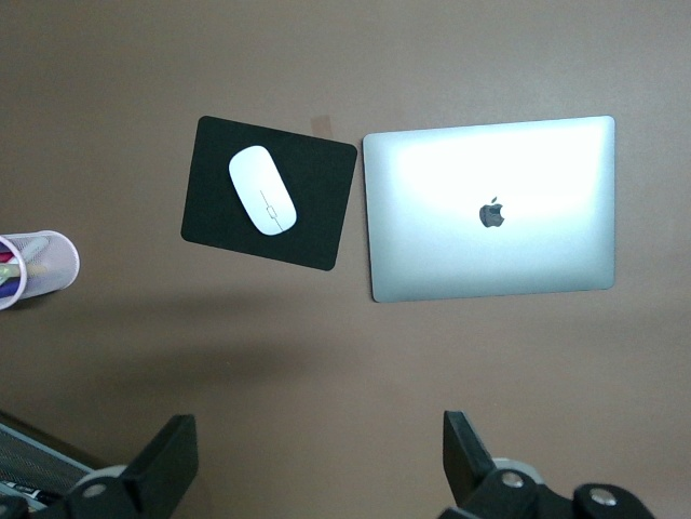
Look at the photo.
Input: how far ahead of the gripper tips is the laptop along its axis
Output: 36.3 centimeters
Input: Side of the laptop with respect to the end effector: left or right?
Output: right
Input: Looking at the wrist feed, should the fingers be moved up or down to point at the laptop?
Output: up
